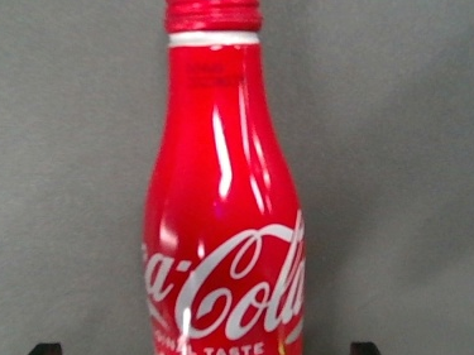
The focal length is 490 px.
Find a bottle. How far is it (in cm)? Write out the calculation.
Position in the image: (224, 244)
Endpoints: (144, 225), (302, 225)
Apparent size = 302 - 144 = 158 px
True size ~ 4.5 cm
Depth = focal length * true size / apparent size = 490 * 4.5 / 158 = 14.0 cm
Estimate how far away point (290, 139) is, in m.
0.170
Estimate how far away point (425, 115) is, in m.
0.169
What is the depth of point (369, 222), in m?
0.178
